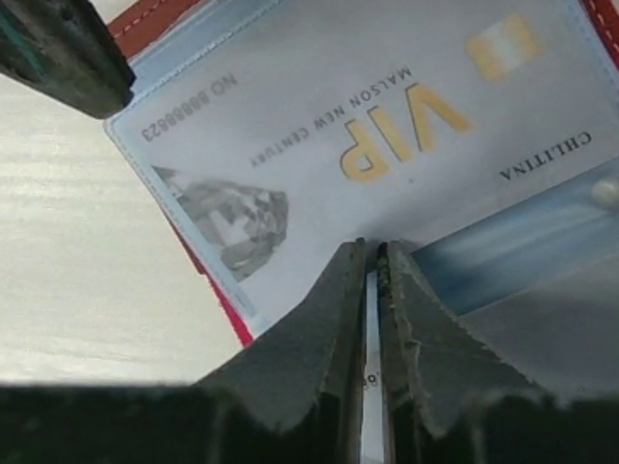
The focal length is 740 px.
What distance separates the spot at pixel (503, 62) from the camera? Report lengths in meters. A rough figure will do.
0.13 meters
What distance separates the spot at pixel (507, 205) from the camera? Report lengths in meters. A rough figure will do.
0.14 meters
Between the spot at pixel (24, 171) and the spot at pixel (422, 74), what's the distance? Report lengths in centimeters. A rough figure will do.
11 centimeters
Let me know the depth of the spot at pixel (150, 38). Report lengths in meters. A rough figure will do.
0.16 meters
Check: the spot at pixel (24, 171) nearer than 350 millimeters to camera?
yes
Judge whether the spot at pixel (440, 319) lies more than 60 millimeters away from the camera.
yes
